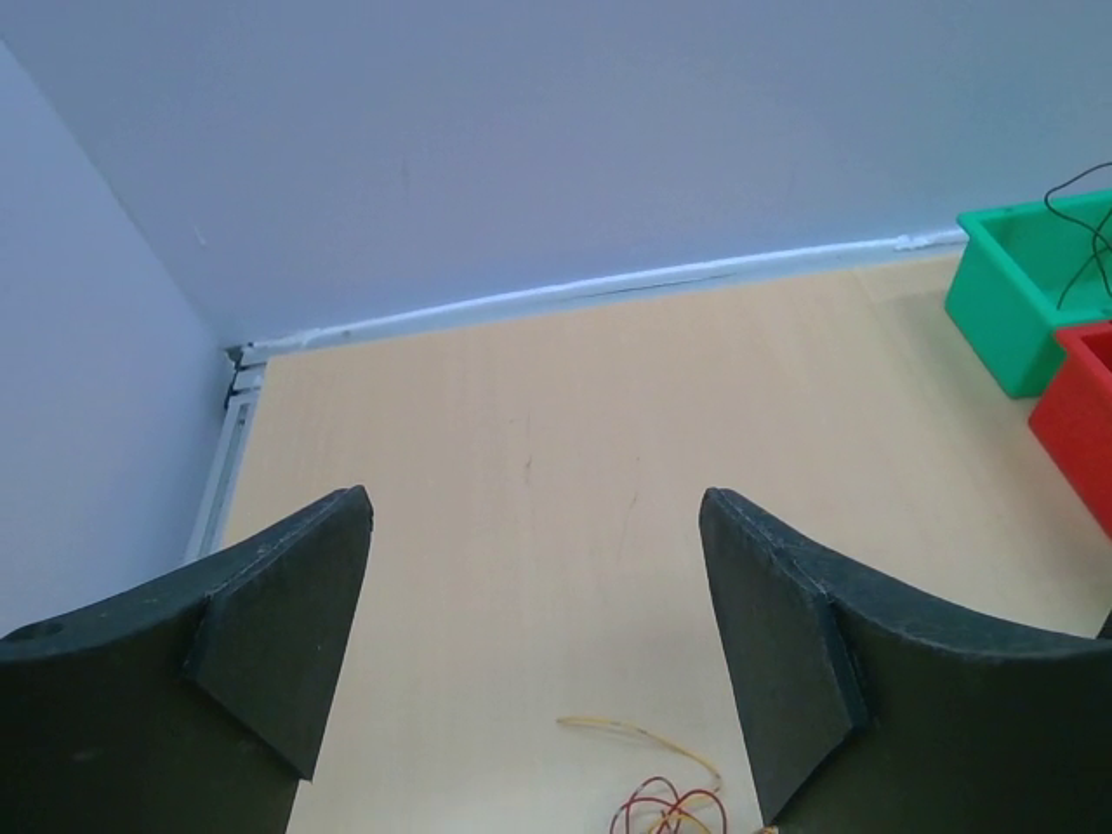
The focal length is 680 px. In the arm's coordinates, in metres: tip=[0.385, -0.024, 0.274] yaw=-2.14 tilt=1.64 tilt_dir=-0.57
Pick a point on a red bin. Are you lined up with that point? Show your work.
Red bin: at (1071, 417)
Going straight down, the gripper lands at: (615, 810)
Gap right in the picture ≈ 0.289 m
Gap up in the picture ≈ 0.192 m
Picture right, in the arm's axes = (cos(yaw), sin(yaw)) = (cos(-2.14), sin(-2.14)) = (-0.539, -0.842)
Picture up, in the arm's axes = (-sin(yaw), cos(yaw)) = (0.842, -0.539)
Move = gap right · picture right + gap up · picture up = 0.289 · (-0.539, -0.842) + 0.192 · (0.842, -0.539) = (0.006, -0.347) m
Target = tip + move = (0.385, -0.024) + (0.006, -0.347) = (0.391, -0.371) m
Distance to move = √(0.006² + (-0.347)²) = 0.347 m
Lined up (within 0.02 m)? 0.347 ≥ 0.02, so no
